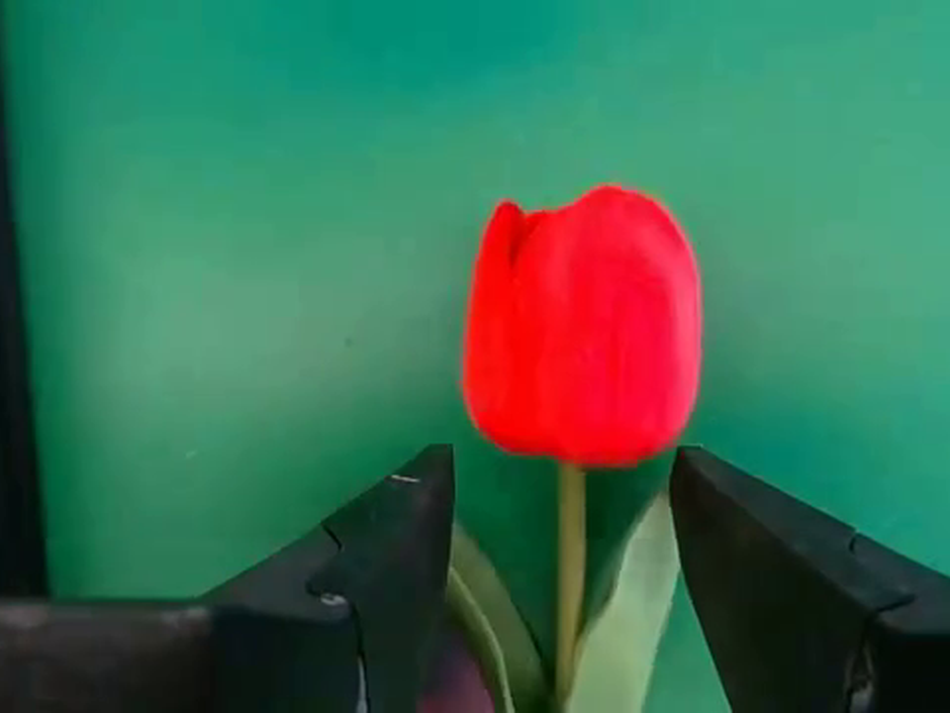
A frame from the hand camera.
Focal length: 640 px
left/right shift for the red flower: Right by 0.5 cm
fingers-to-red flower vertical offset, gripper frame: Up by 2.8 cm
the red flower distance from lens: 9.6 cm
